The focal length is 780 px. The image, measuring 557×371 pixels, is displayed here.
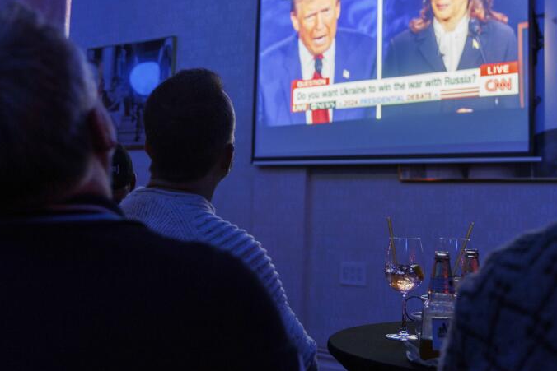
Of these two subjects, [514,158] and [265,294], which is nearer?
[265,294]

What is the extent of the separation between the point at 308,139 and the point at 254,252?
2828mm

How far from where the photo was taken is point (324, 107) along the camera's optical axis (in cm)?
428

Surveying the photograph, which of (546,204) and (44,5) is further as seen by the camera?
(546,204)

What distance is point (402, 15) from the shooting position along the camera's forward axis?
3.98 metres

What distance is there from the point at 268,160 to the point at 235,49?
0.81 m

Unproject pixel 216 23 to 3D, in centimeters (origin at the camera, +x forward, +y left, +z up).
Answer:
(497, 40, 104)

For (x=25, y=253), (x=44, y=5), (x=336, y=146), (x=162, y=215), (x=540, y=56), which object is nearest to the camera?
(x=25, y=253)

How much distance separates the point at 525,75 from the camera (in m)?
3.54

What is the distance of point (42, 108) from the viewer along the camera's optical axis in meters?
0.86

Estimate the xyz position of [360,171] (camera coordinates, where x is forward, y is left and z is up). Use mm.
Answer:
(4237, -444, 77)

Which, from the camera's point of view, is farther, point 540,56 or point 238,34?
point 238,34

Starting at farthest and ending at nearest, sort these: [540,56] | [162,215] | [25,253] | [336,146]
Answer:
[336,146], [540,56], [162,215], [25,253]

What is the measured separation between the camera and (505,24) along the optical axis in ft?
11.8

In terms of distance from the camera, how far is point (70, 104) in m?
0.88

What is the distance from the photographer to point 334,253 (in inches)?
172

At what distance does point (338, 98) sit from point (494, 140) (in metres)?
0.94

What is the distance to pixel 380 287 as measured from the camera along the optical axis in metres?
4.13

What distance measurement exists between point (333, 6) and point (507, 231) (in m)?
1.55

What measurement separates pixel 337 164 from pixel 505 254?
3.38m

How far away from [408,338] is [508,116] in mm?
1833

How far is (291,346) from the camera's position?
914 mm

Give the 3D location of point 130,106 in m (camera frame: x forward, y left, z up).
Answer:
(5.36, 1.02, 0.54)
